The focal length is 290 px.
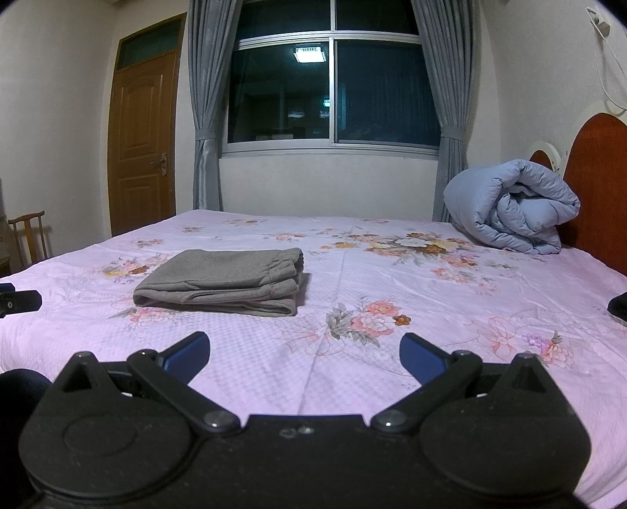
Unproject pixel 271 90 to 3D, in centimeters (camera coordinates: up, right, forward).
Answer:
(136.0, -27.6, 190.8)

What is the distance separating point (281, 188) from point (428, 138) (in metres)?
1.146

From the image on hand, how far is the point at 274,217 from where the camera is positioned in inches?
58.26

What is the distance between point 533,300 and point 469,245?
509mm

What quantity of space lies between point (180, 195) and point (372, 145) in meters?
1.531

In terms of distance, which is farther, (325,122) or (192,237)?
(325,122)

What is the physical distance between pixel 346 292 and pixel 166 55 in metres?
2.618

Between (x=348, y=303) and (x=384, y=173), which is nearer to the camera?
(x=348, y=303)

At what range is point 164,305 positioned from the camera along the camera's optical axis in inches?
18.65

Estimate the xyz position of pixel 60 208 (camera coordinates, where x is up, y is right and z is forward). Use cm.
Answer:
(52.2, -213.6, 180.6)

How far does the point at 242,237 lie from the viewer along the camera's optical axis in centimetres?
103.1

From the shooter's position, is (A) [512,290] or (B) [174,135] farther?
(B) [174,135]

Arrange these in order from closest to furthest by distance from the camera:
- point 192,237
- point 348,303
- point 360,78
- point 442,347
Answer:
point 442,347 → point 348,303 → point 192,237 → point 360,78

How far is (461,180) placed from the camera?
44.91 inches

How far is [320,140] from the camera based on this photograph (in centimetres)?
194.3

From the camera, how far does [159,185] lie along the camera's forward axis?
84.78 inches

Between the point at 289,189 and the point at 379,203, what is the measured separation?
642 millimetres

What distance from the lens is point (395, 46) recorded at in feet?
5.390

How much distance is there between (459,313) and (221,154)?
6.858ft

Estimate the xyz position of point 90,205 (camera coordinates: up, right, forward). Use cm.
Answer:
(59.9, -204.6, 214.8)

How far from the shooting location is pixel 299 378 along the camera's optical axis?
1.049 feet

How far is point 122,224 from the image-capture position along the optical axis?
232.3 centimetres

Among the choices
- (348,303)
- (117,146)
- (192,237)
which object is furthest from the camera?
(117,146)
